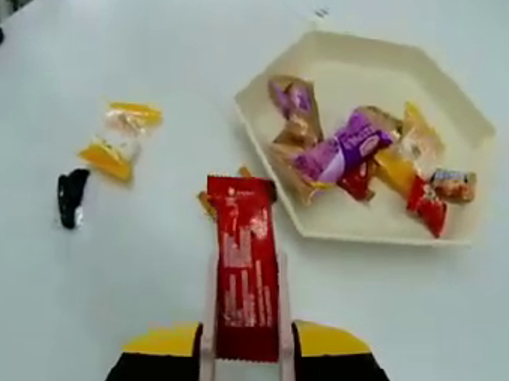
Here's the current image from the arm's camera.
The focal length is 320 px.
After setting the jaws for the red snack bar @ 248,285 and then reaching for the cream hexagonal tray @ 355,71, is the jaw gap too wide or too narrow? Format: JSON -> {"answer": "too narrow"}
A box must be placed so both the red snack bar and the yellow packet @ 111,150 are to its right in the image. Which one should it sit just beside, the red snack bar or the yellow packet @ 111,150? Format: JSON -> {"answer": "the yellow packet"}
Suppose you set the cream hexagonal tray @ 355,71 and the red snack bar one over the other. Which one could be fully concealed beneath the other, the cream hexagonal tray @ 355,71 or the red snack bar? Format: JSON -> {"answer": "the red snack bar"}
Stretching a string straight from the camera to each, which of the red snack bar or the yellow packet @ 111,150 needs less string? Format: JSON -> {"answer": "the red snack bar"}
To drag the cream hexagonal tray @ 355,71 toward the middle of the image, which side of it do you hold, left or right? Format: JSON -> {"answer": "left"}
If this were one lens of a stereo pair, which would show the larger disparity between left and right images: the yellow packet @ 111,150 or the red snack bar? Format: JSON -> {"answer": "the red snack bar"}
